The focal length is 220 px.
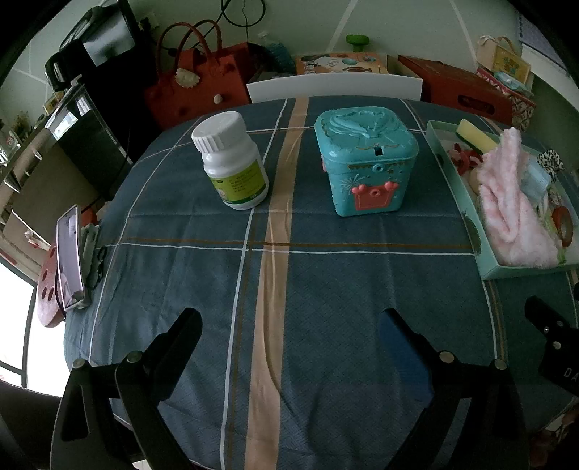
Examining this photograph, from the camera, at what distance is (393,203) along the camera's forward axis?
0.642 feet

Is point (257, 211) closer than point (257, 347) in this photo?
No

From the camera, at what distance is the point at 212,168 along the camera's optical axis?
19.6 centimetres

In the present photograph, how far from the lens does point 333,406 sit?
132 mm

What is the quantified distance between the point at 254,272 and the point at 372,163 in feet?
0.451

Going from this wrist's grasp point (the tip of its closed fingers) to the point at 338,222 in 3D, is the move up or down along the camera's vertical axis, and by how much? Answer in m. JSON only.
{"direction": "up", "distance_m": 0.060}

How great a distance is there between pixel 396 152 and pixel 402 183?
3.9 cm

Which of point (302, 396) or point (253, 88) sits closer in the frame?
point (302, 396)

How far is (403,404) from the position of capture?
4.74 inches

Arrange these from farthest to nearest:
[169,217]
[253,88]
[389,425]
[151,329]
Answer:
[253,88]
[169,217]
[151,329]
[389,425]

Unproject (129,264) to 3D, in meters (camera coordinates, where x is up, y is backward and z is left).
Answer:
(-0.021, -0.232, 0.204)

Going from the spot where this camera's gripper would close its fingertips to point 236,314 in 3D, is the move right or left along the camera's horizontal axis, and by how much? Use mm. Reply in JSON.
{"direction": "left", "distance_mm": 45}

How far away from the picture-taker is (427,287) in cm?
16.3

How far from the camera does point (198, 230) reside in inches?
9.51

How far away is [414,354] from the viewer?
0.066 metres

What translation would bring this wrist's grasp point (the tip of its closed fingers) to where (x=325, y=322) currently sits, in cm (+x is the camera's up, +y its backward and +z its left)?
(-2.4, -3.8, -3.0)

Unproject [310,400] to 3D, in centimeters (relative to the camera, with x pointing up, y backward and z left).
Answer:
(-11.4, -13.8, -1.7)

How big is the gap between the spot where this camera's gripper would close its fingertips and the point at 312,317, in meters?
0.051

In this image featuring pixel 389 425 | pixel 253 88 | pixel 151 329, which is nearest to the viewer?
pixel 389 425

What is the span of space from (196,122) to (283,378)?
50.4 centimetres

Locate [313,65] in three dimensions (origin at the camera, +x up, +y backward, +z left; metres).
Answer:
(0.480, -0.436, -0.065)

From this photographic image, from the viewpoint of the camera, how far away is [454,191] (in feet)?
0.651

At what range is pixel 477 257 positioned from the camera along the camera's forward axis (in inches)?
6.31

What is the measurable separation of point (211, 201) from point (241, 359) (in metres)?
0.187

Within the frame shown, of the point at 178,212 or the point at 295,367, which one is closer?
the point at 295,367

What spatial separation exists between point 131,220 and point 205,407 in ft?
0.899

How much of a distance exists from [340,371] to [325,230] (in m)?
0.128
